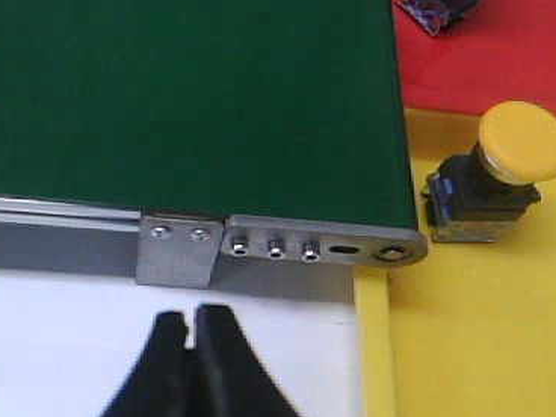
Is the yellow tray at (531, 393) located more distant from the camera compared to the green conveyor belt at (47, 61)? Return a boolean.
true
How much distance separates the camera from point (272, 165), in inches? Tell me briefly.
Measured from the camera, point (272, 165) is 11.8 inches away.
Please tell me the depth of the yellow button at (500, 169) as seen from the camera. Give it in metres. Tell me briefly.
The z-distance from the camera to the yellow button at (500, 169) is 0.316 metres.
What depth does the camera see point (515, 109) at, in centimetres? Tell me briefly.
In this image, the depth of point (515, 109) is roughly 32.6 centimetres.
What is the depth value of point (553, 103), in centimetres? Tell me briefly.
The distance between the lens and point (553, 103) is 40.0 centimetres.
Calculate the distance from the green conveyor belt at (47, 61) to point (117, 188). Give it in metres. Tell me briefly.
Measured in 3D, the distance from the green conveyor belt at (47, 61) to point (117, 188) is 0.067 metres.
